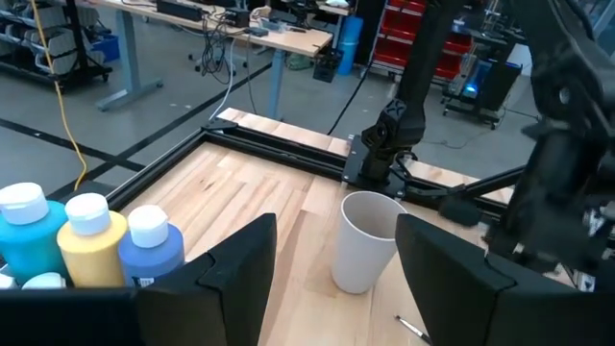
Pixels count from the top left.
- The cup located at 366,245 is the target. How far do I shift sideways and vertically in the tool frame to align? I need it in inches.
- Right by 2.0 in, down by 5.3 in.
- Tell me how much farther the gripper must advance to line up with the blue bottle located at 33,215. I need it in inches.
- 4.7 in.
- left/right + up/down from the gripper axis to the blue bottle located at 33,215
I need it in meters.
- Left by 0.227 m, down by 0.056 m.
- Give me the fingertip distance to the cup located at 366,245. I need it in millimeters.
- 248 mm.
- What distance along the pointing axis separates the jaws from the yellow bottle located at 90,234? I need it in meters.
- 0.115 m.
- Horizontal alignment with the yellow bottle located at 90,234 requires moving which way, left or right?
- Left.
